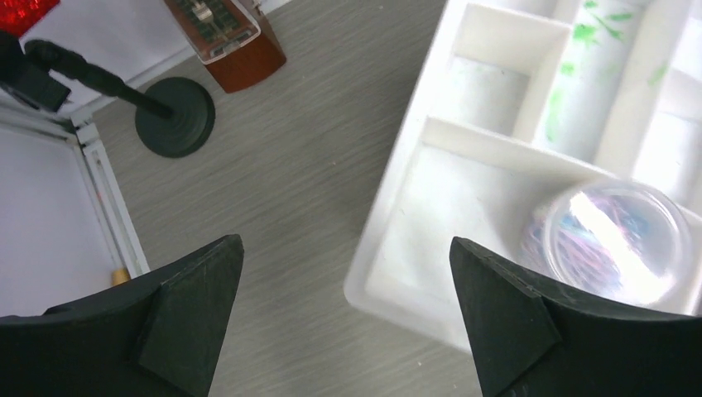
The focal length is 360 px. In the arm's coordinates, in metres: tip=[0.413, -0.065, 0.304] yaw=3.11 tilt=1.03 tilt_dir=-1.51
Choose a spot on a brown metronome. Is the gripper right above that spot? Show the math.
Brown metronome: pixel (225, 25)
Spot straight below the gripper: (351, 244)
Gap right in the picture ≈ -0.162 m
Gap up in the picture ≈ 0.241 m
Picture right, in the arm's axes = (cos(yaw), sin(yaw)) = (cos(3.11), sin(3.11)) = (-1.000, 0.032)
Picture up, in the arm's axes = (-sin(yaw), cos(yaw)) = (-0.032, -1.000)
Move = gap right * picture right + gap up * picture up = -0.162 * (-1.000, 0.032) + 0.241 * (-0.032, -1.000) = (0.154, -0.246) m
Target = tip + move = (0.413, -0.065) + (0.154, -0.246) = (0.567, -0.311) m
Distance to move = sqrt(0.154^2 + (-0.246)^2) = 0.290 m
Lined up (within 0.02 m)? 0.290 >= 0.02, so no
